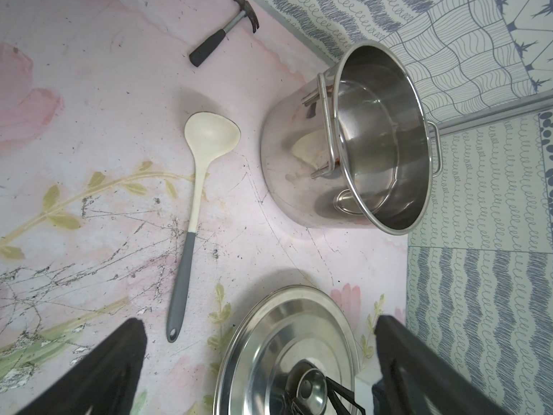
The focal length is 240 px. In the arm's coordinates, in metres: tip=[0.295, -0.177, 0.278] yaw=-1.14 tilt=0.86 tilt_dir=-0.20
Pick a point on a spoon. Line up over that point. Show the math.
Spoon: at (212, 133)
Where the gripper would land: (144, 270)
Error right in the picture ~ 0.071 m
Error up in the picture ~ 0.176 m
Picture right, in the arm's axes = (cos(yaw), sin(yaw)) = (cos(-1.14), sin(-1.14)) = (0.418, -0.909)
Picture up, in the arm's axes = (-sin(yaw), cos(yaw)) = (0.909, 0.418)
Move = error right * picture right + error up * picture up = 0.071 * (0.418, -0.909) + 0.176 * (0.909, 0.418) = (0.190, 0.009) m
Target = tip + move = (0.295, -0.177) + (0.190, 0.009) = (0.485, -0.168) m
Distance to move = sqrt(0.190**2 + 0.009**2) = 0.190 m
Lined up to begin with (within 0.02 m)? 0.190 >= 0.02, so no
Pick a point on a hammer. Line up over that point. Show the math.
Hammer: at (198, 55)
Where the gripper would land: (144, 270)
Error right in the picture ~ 0.048 m
Error up in the picture ~ 0.292 m
Picture right, in the arm's axes = (cos(yaw), sin(yaw)) = (cos(-1.14), sin(-1.14)) = (0.418, -0.909)
Picture up, in the arm's axes = (-sin(yaw), cos(yaw)) = (0.909, 0.418)
Move = error right * picture right + error up * picture up = 0.048 * (0.418, -0.909) + 0.292 * (0.909, 0.418) = (0.285, 0.078) m
Target = tip + move = (0.295, -0.177) + (0.285, 0.078) = (0.580, -0.099) m
Distance to move = sqrt(0.285**2 + 0.078**2) = 0.295 m
Lined up to begin with (within 0.02 m)? 0.295 >= 0.02, so no
